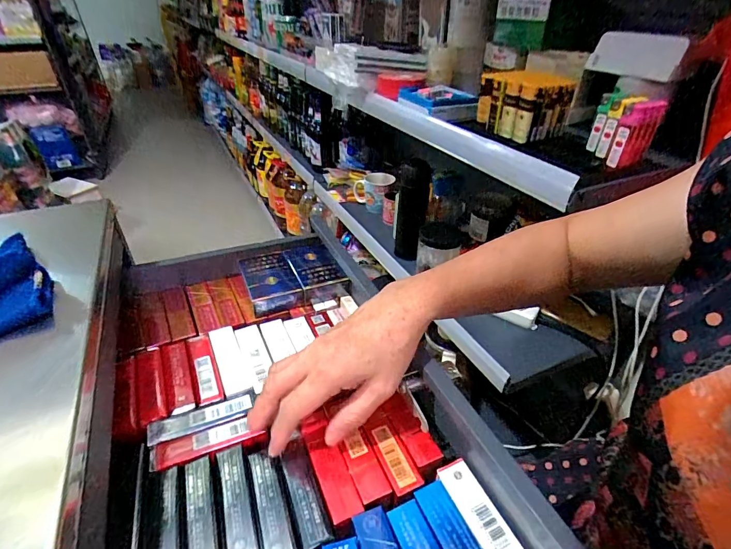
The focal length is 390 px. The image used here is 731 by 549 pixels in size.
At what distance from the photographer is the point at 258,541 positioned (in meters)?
0.250

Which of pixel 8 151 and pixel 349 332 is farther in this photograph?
pixel 8 151

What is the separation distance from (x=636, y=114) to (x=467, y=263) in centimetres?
26.4

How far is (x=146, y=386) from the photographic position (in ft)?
1.124

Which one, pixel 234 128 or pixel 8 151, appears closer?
pixel 8 151

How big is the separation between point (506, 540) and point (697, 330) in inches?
6.77

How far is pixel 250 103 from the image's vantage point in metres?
2.083

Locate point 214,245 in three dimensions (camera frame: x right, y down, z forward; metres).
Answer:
(-0.839, -0.161, 2.152)

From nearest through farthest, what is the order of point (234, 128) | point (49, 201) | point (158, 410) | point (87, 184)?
point (158, 410), point (49, 201), point (87, 184), point (234, 128)

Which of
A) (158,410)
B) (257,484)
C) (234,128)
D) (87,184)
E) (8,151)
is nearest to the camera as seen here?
(257,484)

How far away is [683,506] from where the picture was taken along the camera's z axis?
0.175 m

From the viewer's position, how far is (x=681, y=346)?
0.692ft

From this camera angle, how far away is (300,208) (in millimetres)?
1527

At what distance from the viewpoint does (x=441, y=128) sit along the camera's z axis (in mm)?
611

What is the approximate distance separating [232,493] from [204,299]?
227 mm

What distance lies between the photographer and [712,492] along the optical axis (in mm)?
166

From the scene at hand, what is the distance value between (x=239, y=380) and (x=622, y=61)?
26.27 inches

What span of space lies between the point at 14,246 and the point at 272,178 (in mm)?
1483

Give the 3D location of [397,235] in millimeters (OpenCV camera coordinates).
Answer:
(77, -93, 927)

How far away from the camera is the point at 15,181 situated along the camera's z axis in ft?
5.368

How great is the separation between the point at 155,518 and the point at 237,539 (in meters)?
0.059

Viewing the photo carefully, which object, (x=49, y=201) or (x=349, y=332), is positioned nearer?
(x=349, y=332)

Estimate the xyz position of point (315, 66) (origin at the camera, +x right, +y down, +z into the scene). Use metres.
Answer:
(-0.132, -0.545, 1.018)
